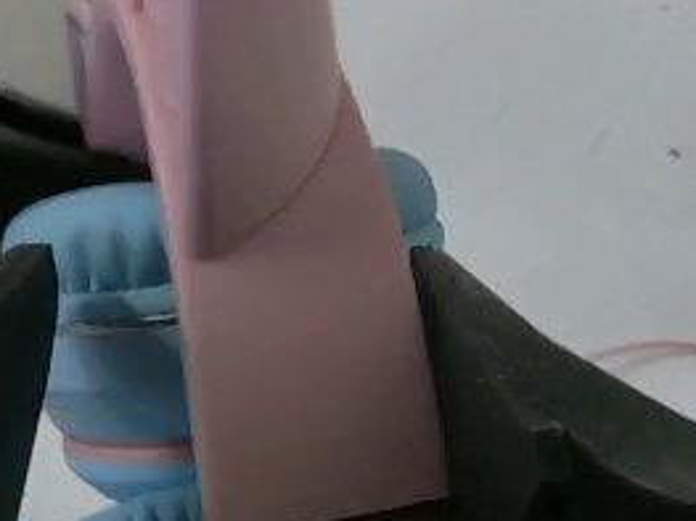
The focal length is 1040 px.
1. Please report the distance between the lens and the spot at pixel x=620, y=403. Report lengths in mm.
94 mm
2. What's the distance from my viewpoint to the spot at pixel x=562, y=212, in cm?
49.8 cm
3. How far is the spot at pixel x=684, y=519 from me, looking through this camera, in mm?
58 mm
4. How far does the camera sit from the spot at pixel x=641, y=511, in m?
0.064 m
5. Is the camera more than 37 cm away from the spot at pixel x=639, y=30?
yes
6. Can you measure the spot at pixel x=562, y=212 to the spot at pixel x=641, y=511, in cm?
44.3 cm
